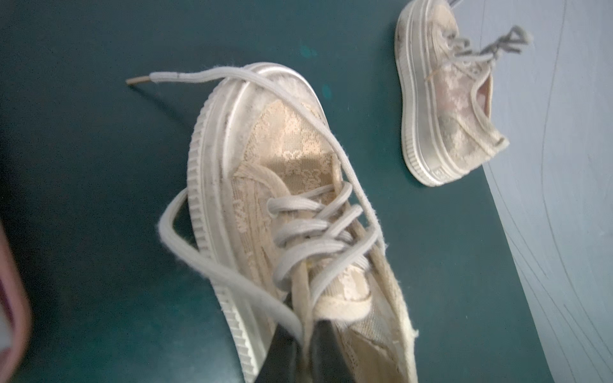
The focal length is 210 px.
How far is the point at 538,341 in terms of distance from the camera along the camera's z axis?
34.4cm

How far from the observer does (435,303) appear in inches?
9.52

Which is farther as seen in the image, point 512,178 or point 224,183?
point 512,178

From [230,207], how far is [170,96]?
0.342ft

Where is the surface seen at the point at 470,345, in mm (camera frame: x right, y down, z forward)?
(199, 178, 258)

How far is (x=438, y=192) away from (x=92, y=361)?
34.4 cm

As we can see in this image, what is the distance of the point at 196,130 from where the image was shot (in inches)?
4.06

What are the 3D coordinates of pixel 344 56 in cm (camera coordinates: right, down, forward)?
(4.5, -13.9, 24.2)

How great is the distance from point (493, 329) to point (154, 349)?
389 mm

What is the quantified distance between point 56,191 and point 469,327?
401 millimetres

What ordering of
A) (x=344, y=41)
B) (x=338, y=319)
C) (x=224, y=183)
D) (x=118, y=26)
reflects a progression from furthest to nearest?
(x=344, y=41)
(x=118, y=26)
(x=224, y=183)
(x=338, y=319)

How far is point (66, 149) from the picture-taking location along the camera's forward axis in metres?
0.118

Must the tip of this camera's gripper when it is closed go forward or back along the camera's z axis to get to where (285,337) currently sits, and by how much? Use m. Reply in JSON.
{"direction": "back", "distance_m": 0.026}

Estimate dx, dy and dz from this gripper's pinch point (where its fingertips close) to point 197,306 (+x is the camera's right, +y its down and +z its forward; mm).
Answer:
(-67, 18, 39)

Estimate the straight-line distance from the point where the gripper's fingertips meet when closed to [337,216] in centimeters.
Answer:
4.1

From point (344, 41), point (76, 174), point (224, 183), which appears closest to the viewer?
point (224, 183)

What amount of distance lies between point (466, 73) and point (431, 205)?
0.463 ft

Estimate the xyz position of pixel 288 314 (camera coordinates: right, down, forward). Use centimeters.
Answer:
(-0.5, 3.9, 7.0)

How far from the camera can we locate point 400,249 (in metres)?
0.230

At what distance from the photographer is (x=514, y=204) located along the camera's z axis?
381 millimetres

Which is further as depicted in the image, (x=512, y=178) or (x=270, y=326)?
(x=512, y=178)

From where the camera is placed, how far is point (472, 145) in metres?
0.212

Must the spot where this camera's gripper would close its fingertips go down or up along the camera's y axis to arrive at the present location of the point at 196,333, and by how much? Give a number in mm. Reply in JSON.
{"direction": "down", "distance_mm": 33}

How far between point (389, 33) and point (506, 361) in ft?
1.469

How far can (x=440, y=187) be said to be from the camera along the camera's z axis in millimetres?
290

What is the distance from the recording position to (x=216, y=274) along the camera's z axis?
0.085m

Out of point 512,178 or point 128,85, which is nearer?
point 128,85
